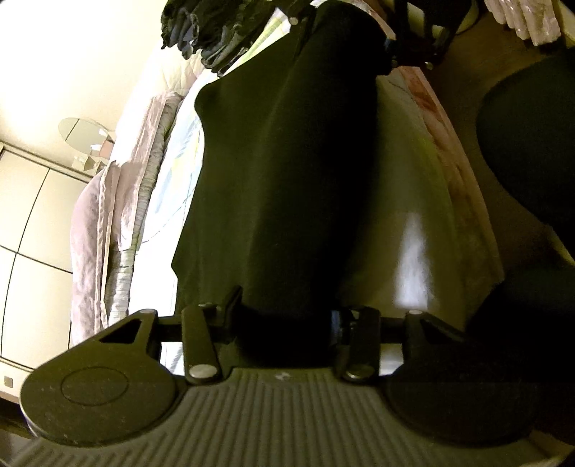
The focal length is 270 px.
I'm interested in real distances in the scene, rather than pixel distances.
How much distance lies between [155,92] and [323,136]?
49.83 inches

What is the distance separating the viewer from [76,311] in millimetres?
633

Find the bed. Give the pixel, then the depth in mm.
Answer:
(173, 187), 663 mm

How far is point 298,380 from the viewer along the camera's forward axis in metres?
0.064

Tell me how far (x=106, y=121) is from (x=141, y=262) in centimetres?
132.8

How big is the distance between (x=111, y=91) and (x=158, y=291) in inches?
56.63

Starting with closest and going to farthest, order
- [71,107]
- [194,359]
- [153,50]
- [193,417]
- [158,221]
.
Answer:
[193,417], [194,359], [158,221], [153,50], [71,107]

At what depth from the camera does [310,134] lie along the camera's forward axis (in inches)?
5.62

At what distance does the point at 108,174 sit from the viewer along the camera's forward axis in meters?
0.786

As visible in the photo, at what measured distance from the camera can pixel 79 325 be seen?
61.2 cm

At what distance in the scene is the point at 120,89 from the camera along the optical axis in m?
1.200

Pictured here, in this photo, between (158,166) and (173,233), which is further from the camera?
(158,166)

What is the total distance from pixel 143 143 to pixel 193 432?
3.616 feet

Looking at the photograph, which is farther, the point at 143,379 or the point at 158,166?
the point at 158,166

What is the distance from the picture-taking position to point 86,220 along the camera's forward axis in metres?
0.719

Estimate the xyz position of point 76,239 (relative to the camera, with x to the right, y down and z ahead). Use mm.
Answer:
(-716, 11, 712)

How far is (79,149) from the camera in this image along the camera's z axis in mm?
1490

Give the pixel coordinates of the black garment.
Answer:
(280, 180)

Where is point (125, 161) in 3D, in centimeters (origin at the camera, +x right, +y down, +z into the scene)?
(-61.0, -28.5, 86.6)
